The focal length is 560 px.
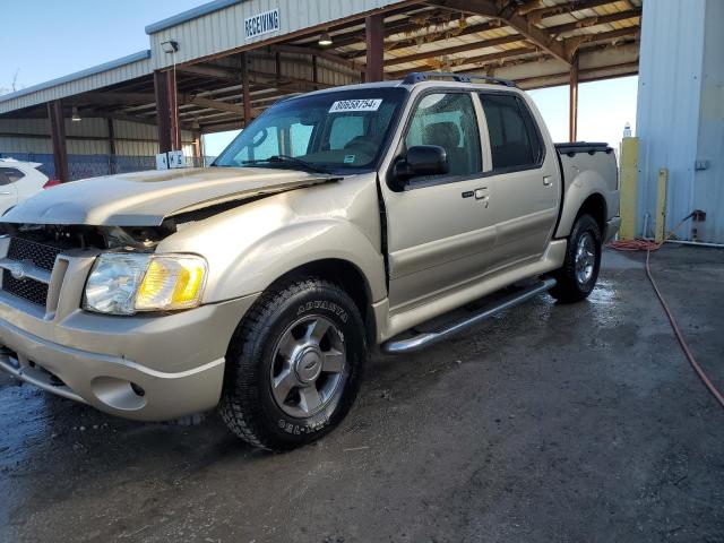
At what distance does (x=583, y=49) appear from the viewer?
18594mm

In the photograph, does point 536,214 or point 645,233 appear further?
point 645,233

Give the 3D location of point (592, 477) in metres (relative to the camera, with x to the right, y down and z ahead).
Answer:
(0.99, 0.89, 2.40)

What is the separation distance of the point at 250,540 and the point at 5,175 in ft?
33.4

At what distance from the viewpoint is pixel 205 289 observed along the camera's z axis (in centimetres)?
221

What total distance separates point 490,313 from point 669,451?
1.46 m

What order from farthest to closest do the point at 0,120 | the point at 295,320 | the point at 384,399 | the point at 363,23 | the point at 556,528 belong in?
the point at 0,120 > the point at 363,23 > the point at 384,399 > the point at 295,320 > the point at 556,528

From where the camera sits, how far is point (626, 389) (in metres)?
3.30

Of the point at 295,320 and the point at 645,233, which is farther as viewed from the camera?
the point at 645,233

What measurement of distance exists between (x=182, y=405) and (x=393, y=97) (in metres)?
2.13

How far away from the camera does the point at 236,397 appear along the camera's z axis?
94.0 inches

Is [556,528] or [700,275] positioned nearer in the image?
[556,528]

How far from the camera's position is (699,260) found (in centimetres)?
723

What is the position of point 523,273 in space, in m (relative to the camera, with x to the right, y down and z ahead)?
(1.25, 0.01, 4.32)

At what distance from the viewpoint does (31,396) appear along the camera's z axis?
3.45 metres

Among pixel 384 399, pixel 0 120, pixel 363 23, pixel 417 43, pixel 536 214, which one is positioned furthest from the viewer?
pixel 0 120

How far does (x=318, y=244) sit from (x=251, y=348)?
1.88 ft

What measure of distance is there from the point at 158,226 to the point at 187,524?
46.1 inches

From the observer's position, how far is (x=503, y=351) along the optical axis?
403 centimetres

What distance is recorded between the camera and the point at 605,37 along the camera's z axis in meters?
16.4

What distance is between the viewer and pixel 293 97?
4.08m

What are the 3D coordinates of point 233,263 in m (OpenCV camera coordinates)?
(-0.52, -0.03, 2.28)

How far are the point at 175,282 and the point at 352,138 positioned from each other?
5.22 feet
